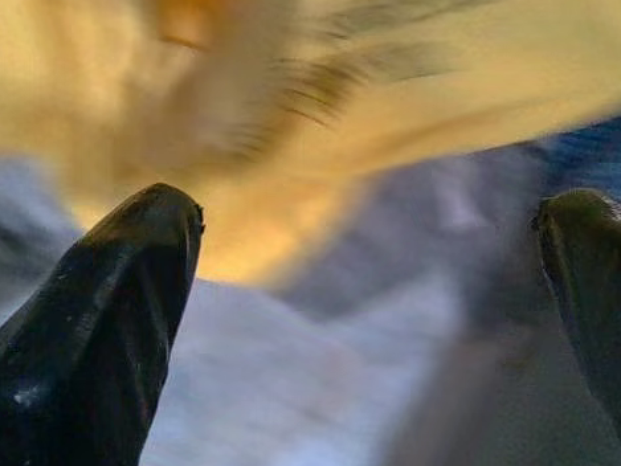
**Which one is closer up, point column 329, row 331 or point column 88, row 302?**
Point column 88, row 302

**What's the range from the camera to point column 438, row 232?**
Around 1022 millimetres

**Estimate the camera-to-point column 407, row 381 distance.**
Around 910 millimetres

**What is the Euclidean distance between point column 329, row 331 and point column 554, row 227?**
Around 803 millimetres

